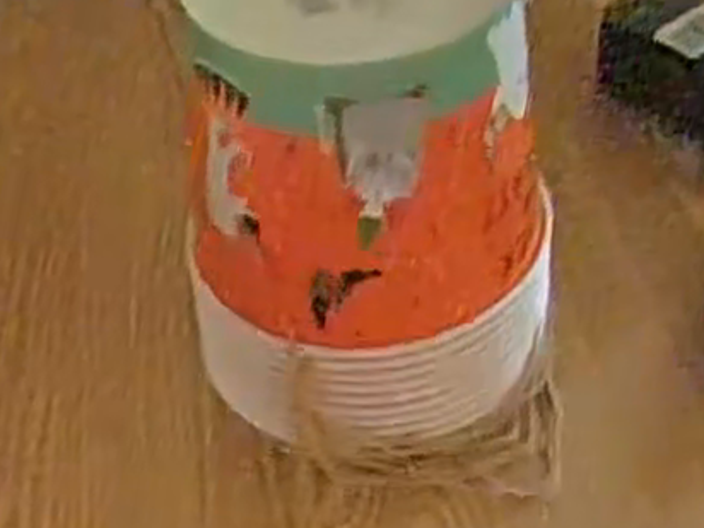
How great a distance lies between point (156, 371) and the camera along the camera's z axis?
64.4cm

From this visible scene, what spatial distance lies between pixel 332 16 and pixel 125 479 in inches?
9.32

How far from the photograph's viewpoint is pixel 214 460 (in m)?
0.599

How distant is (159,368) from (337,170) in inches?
8.04

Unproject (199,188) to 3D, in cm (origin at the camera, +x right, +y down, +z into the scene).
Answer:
(-6.3, -3.1, 53.2)

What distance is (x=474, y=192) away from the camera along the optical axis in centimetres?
51.8

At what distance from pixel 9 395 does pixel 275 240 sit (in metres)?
0.194

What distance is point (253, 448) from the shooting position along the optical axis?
1.973 ft

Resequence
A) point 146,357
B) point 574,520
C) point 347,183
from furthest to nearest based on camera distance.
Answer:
1. point 146,357
2. point 574,520
3. point 347,183

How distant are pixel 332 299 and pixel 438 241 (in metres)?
0.048

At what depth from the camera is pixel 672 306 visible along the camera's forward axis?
667 millimetres

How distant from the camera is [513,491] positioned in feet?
1.906

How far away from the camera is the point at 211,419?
0.618 meters

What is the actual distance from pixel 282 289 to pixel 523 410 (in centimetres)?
14.1

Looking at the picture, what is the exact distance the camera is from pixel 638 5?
0.752 meters

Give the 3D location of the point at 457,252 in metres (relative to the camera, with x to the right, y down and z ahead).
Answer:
(0.042, -0.005, 0.532)

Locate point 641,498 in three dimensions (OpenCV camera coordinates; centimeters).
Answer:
(12.8, 10.4, 58.3)

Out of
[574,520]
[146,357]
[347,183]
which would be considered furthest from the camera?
[146,357]

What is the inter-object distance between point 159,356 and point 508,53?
25.6cm

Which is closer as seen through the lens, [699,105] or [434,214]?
[434,214]

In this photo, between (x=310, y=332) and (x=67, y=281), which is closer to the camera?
(x=310, y=332)

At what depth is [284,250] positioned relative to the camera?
1.694 feet

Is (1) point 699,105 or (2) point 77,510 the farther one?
(1) point 699,105
